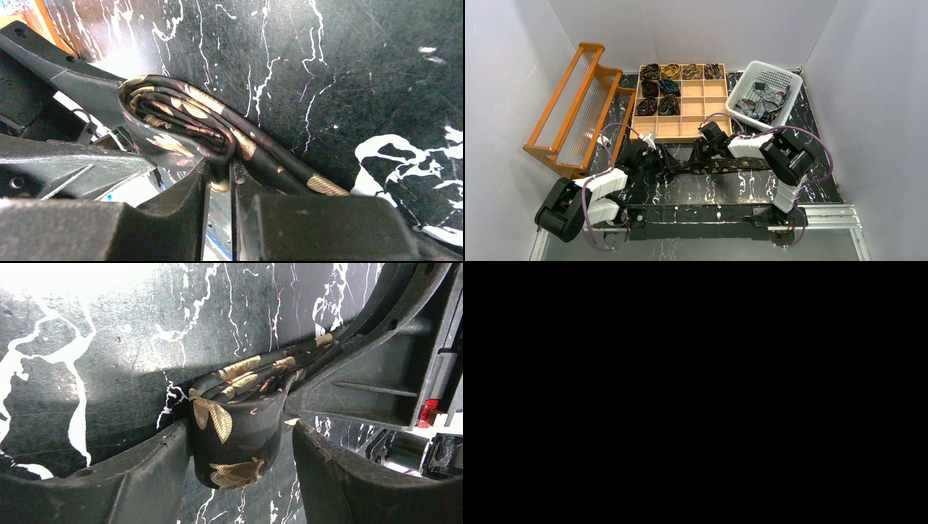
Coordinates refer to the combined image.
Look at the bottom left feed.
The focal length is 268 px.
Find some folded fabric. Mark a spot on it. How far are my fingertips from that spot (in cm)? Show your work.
Where the fingertips would meet: at (240, 424), depth ~ 14.9 cm
Folded fabric: at (234, 427), depth ~ 12.3 cm
Ahead = object depth - fingertip depth = 12.3 - 14.9 = -2.6 cm
Right of the fingertips ~ -0.2 cm
Down from the fingertips ~ -0.2 cm
Total distance = sqrt(ahead**2 + right**2 + down**2) = sqrt((-2.6)**2 + (-0.2)**2 + (-0.2)**2) = 2.6 cm
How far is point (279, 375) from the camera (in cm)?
17.9
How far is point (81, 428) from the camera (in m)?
0.111
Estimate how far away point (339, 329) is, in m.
0.261
